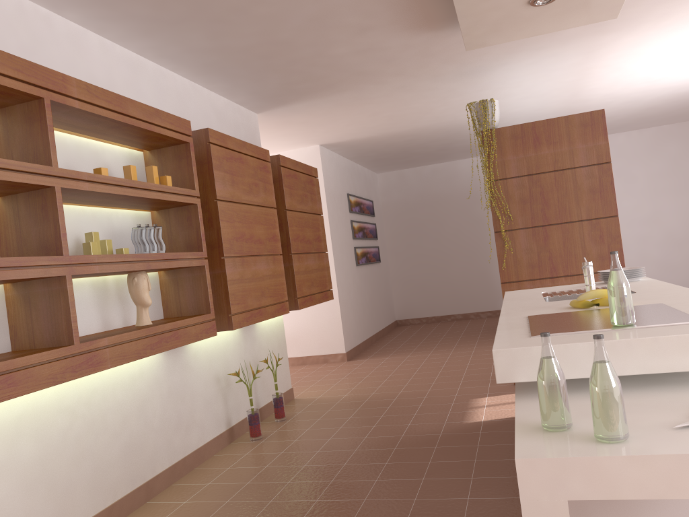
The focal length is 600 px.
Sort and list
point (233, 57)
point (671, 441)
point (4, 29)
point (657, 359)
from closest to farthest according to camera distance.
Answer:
point (671, 441) → point (657, 359) → point (4, 29) → point (233, 57)

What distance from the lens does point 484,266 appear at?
928 cm

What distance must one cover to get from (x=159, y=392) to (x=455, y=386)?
2494mm

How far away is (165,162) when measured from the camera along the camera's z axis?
131 inches

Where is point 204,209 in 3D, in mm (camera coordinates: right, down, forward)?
(-825, -292, 3528)

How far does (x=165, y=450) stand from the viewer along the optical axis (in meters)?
3.33

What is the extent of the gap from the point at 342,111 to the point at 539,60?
69.3 inches

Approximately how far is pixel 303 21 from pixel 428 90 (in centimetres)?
201

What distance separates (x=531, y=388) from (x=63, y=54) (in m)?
2.65

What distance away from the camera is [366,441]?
12.1ft

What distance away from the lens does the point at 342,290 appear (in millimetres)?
6986

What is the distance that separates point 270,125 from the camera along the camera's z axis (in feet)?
18.6

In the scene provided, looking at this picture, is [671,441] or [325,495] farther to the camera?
[325,495]

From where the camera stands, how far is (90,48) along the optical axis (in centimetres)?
314

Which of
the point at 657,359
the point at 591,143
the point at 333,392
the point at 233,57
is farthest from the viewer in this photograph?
the point at 333,392

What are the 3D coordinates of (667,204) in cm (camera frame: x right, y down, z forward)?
(463, -78, 856)

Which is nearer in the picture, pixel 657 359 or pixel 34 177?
pixel 657 359

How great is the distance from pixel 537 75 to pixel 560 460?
4.51 m

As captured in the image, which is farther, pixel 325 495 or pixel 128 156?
pixel 128 156

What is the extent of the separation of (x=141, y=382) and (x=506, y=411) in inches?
90.9

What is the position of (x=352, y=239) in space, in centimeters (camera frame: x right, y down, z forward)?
(10, -24, 770)

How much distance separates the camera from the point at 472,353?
20.6 ft

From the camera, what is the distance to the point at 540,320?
2.21m
